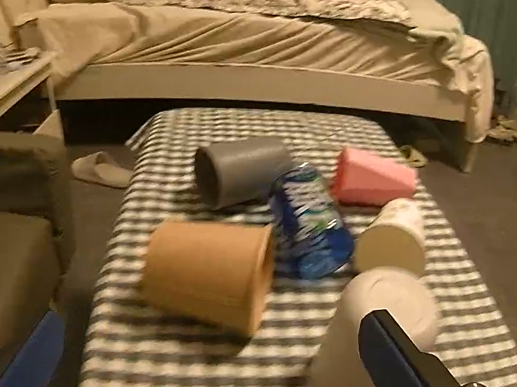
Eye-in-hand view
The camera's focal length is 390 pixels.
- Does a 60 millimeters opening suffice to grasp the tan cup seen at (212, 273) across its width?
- No.
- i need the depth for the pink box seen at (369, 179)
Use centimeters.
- Looks like 42.1 centimeters.
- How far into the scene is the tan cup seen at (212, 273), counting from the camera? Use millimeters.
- About 271 millimeters.
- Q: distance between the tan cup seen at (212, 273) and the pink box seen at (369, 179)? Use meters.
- That's roughly 0.249 meters.
